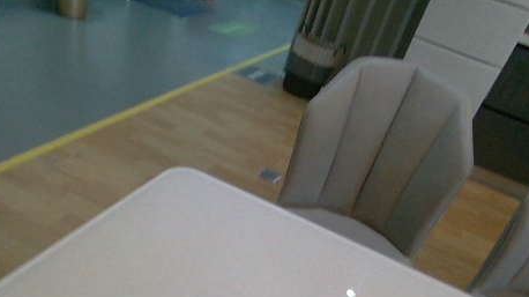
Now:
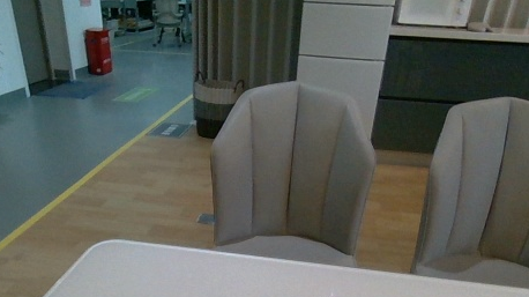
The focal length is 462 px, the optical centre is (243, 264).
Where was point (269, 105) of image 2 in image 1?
[379, 80]
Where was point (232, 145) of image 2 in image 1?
[329, 109]
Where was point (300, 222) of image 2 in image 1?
[369, 209]
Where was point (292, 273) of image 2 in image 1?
[363, 260]
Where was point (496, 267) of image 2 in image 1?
out of view
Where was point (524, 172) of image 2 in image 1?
out of view
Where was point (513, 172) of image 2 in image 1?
out of view
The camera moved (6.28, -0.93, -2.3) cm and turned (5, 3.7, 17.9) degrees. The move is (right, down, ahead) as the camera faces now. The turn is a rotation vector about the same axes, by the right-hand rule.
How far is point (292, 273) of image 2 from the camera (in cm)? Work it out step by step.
Same point in image 1: (363, 260)
Lens distortion: small
Corrected for the turn = (363, 260) rotated by (-5, -3.7, -17.9) degrees = (331, 268)
Shift in x = 331 − 292 = 39 px
Pixels from centre = 331 − 243 = 88 px
Depth = (focal length × move right − pixels from centre × move ahead) ÷ shift = (462 × 6.28 − 88 × (-2.3)) ÷ 39 = (2901.36 − (-202.4)) ÷ 39 = 3103.76 ÷ 39 = 79.6 cm
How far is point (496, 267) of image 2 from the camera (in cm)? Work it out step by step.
Same point in image 1: out of view, so can't triangulate
Depth by eye ≈ 137.3 cm
